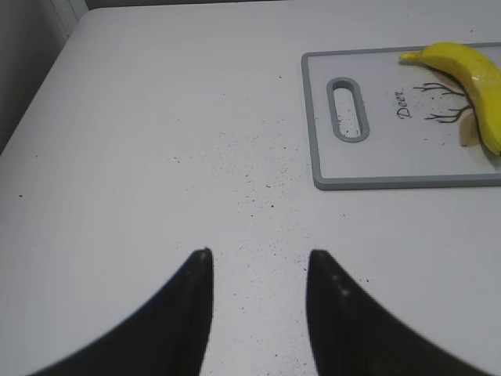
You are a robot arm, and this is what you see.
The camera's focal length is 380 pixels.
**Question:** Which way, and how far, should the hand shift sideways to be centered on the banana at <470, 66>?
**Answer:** 24.4 cm to the right, approximately.

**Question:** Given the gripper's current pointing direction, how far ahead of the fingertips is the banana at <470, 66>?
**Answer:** Close to 35.8 cm.

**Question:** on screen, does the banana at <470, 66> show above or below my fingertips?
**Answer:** In the photo, the banana at <470, 66> is above the fingertips.

